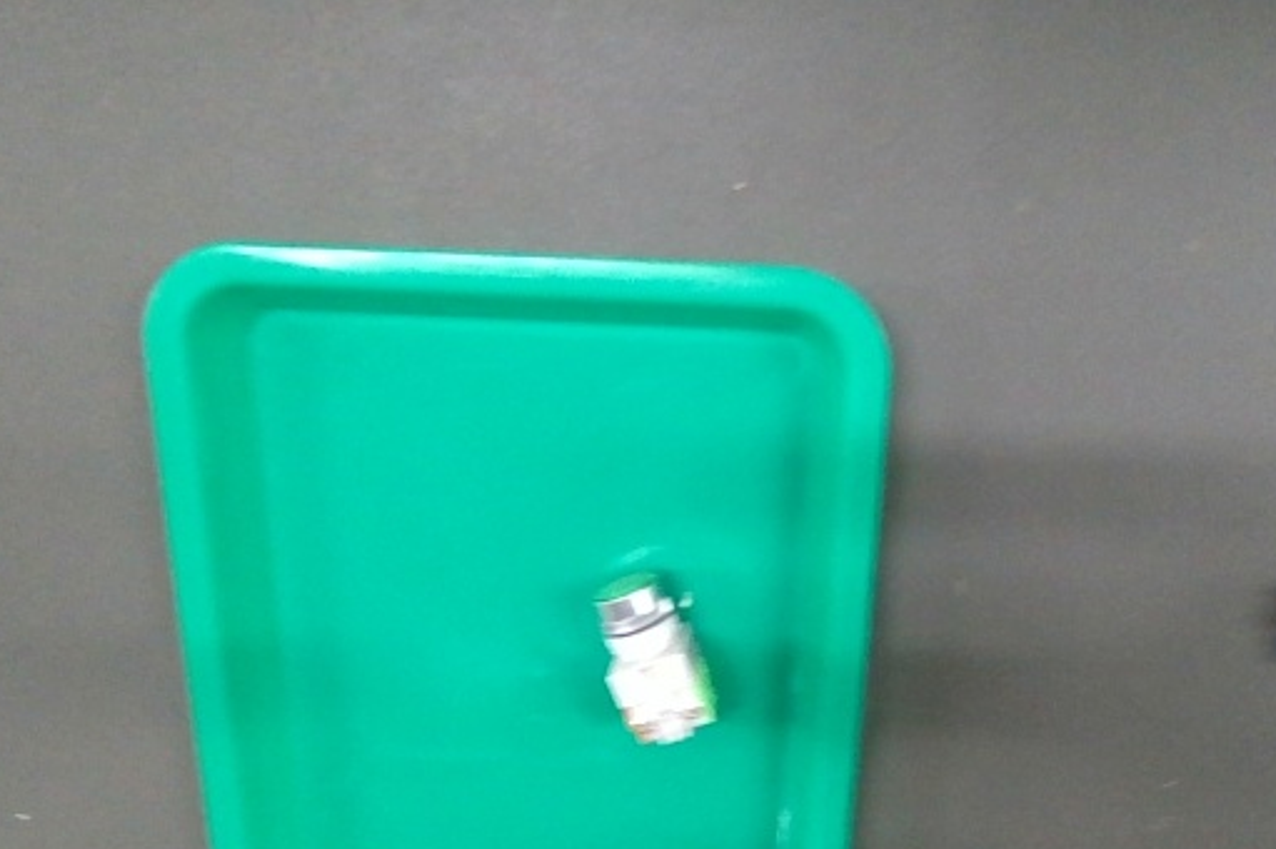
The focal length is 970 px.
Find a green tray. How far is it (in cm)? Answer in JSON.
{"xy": [420, 445], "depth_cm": 37.7}
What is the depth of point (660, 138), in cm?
34.4
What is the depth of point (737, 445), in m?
0.375
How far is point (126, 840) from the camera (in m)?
0.435
